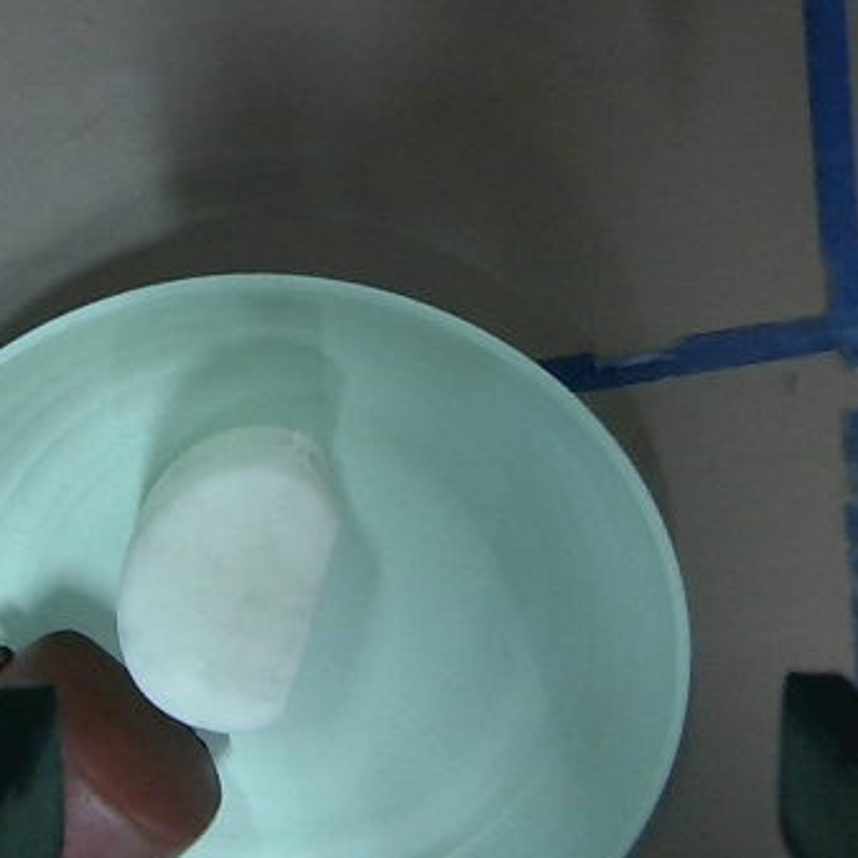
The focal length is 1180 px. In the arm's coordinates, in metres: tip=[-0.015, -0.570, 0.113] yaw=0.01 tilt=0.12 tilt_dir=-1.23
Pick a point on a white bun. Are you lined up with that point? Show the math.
White bun: at (232, 579)
Where the gripper would land: (354, 413)
Offset right in the picture ≈ -0.029 m
Offset up in the picture ≈ -0.025 m
Picture right, in the arm's axes = (cos(yaw), sin(yaw)) = (cos(0.01), sin(0.01)) = (1.000, 0.010)
Picture up, in the arm's axes = (-sin(yaw), cos(yaw)) = (-0.010, 1.000)
Move = offset right * picture right + offset up * picture up = -0.029 * (1.000, 0.010) + (-0.025) * (-0.010, 1.000) = (-0.029, -0.025) m
Goal = tip + move = (-0.015, -0.570) + (-0.029, -0.025) = (-0.044, -0.595) m
Distance to move = sqrt((-0.029)^2 + (-0.025)^2) = 0.038 m
Lined up (within 0.02 m)? 0.038 >= 0.02, so no
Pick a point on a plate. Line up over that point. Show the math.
Plate: at (518, 569)
Where the gripper would land: (354, 413)
Offset right in the picture ≈ 0.040 m
Offset up in the picture ≈ -0.042 m
Picture right, in the arm's axes = (cos(yaw), sin(yaw)) = (cos(0.01), sin(0.01)) = (1.000, 0.010)
Picture up, in the arm's axes = (-sin(yaw), cos(yaw)) = (-0.010, 1.000)
Move = offset right * picture right + offset up * picture up = 0.040 * (1.000, 0.010) + (-0.042) * (-0.010, 1.000) = (0.040, -0.042) m
Goal = tip + move = (-0.015, -0.570) + (0.040, -0.042) = (0.025, -0.612) m
Distance to move = sqrt(0.040^2 + (-0.042)^2) = 0.058 m
Lined up before moving (within 0.02 m)? 0.058 >= 0.02, so no
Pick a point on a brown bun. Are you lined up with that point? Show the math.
Brown bun: at (98, 782)
Where the gripper would land: (354, 413)
Offset right in the picture ≈ -0.061 m
Offset up in the picture ≈ -0.072 m
Picture right, in the arm's axes = (cos(yaw), sin(yaw)) = (cos(0.01), sin(0.01)) = (1.000, 0.010)
Picture up, in the arm's axes = (-sin(yaw), cos(yaw)) = (-0.010, 1.000)
Move = offset right * picture right + offset up * picture up = -0.061 * (1.000, 0.010) + (-0.072) * (-0.010, 1.000) = (-0.060, -0.073) m
Goal = tip + move = (-0.015, -0.570) + (-0.060, -0.073) = (-0.075, -0.643) m
Distance to move = sqrt((-0.060)^2 + (-0.073)^2) = 0.094 m
Lined up (within 0.02 m)? 0.094 >= 0.02, so no
